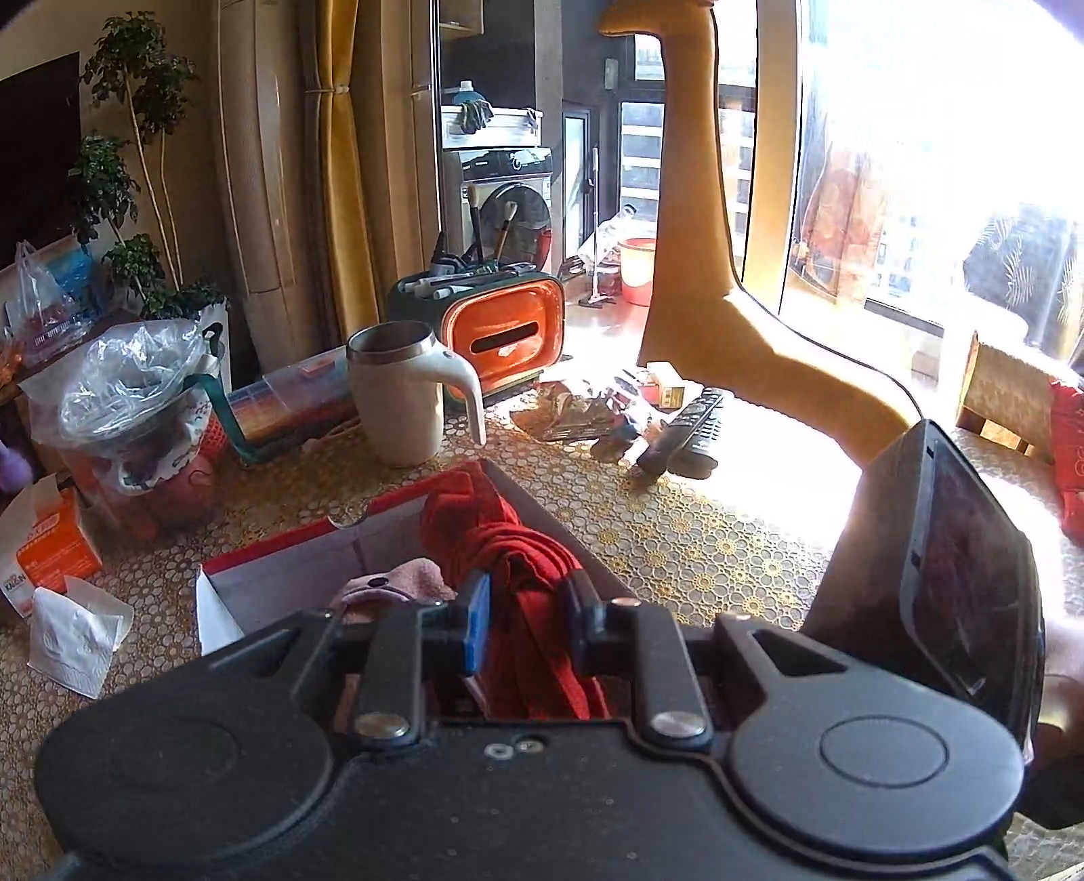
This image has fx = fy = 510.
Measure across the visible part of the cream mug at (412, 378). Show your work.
Real size ≈ 14.2 cm
Endpoints: (395, 321), (435, 454)
Apparent size = √((435 - 395)² + (454 - 321)²) = 139 px
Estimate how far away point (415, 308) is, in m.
0.525
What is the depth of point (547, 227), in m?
2.000
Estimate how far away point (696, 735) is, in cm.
5.7
